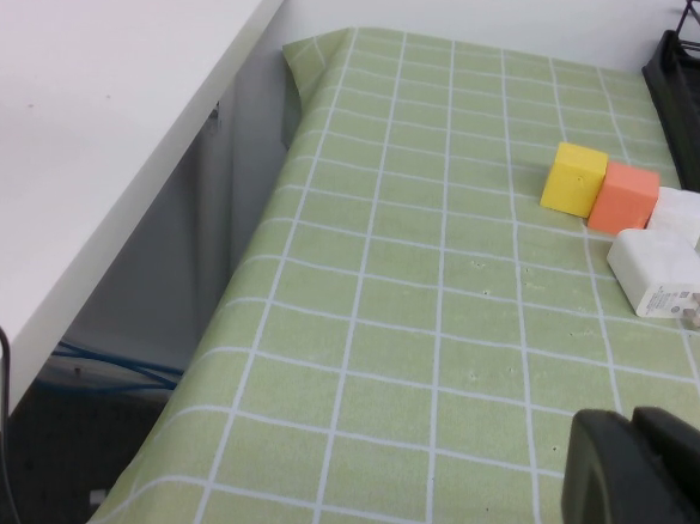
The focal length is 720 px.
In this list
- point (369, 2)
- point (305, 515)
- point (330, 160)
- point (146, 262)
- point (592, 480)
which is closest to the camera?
point (592, 480)

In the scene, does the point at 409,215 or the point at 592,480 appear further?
the point at 409,215

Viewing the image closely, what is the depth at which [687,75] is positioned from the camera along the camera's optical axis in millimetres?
704

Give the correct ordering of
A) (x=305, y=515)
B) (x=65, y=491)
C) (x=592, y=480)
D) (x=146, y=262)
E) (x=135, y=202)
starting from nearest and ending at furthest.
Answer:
(x=592, y=480) → (x=305, y=515) → (x=135, y=202) → (x=146, y=262) → (x=65, y=491)

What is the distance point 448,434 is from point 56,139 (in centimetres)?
33.4

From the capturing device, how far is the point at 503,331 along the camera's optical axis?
0.422 metres

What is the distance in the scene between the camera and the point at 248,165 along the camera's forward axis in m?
0.896

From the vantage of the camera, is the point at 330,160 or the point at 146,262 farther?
the point at 146,262

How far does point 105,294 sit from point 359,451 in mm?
881

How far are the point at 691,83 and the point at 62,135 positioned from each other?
1.840 feet

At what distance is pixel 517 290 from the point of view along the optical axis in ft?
1.489

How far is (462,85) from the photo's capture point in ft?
2.236

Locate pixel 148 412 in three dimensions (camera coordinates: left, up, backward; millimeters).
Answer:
(377, -282, -1350)

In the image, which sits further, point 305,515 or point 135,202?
point 135,202

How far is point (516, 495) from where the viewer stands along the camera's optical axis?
0.335m

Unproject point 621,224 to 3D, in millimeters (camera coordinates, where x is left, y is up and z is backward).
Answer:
(-189, 26, -508)

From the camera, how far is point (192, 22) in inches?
27.02

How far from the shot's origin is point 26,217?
429 millimetres

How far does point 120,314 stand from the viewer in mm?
1159

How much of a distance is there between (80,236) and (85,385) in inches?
39.19

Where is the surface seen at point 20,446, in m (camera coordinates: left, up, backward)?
(0.574, -0.323, -1.260)

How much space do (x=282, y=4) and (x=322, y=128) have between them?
0.257 meters

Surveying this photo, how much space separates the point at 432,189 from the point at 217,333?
0.698 feet
